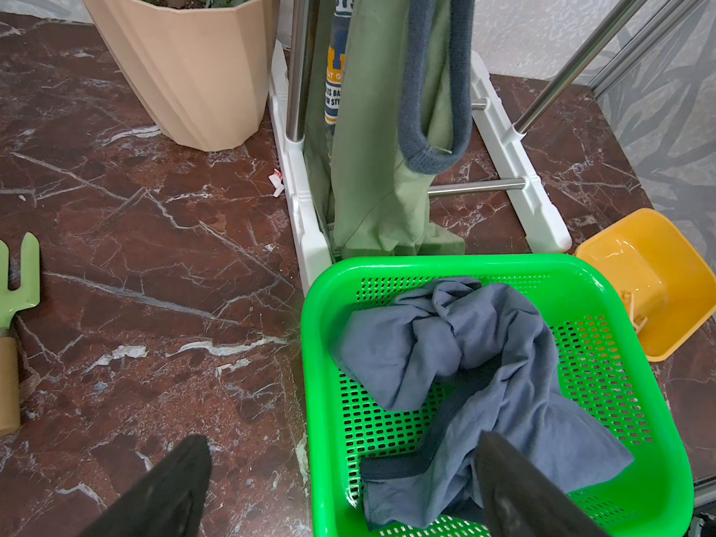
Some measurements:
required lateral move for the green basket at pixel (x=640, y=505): right
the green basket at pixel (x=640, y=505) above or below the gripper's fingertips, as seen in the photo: below
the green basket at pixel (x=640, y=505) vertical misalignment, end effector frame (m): down by 0.236
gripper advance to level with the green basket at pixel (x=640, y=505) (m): 0.111
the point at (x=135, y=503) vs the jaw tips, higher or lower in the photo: lower
